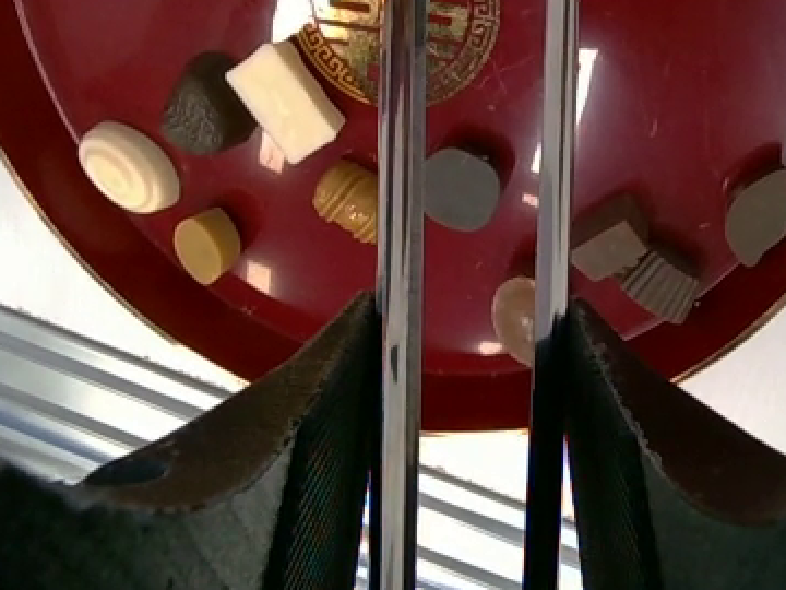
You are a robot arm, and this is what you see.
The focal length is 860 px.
**Which way should the camera pan to bring the red plate located at column 732, row 53 to the centre of the view, left or right?**
right

**Would taping a card over the right half of the image leave the red plate located at column 732, row 53 mostly uncovered?**
no

